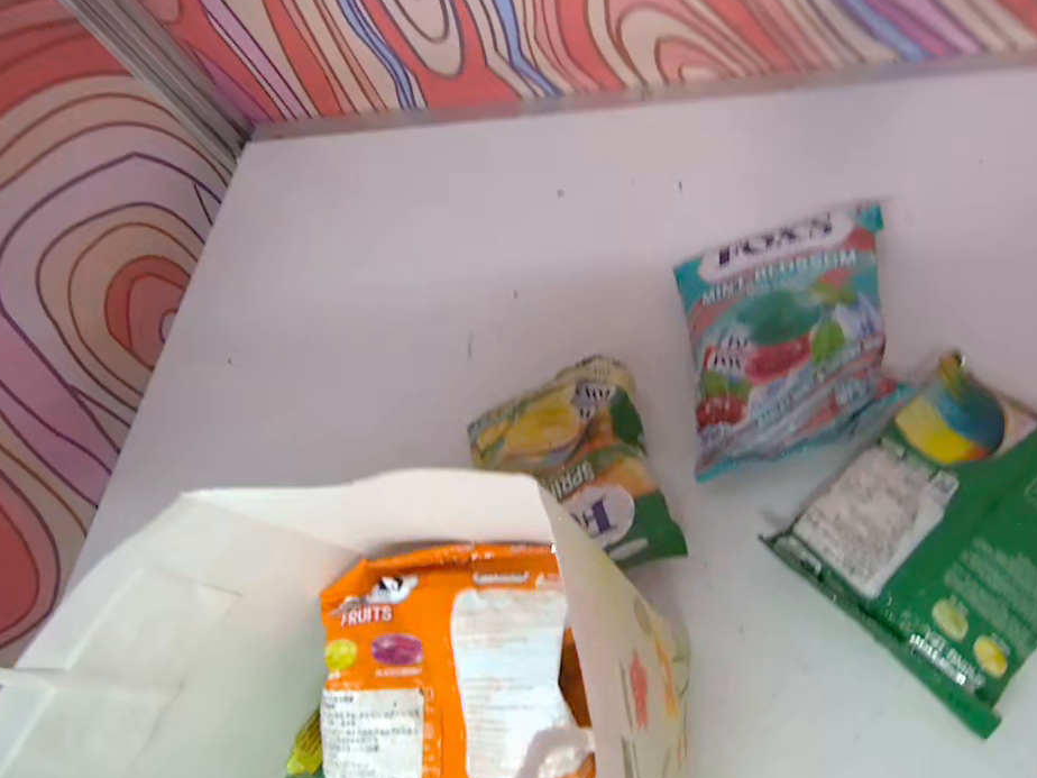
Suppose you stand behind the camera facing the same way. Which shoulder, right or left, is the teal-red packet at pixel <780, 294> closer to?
right
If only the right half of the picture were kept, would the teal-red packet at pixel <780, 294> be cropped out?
no
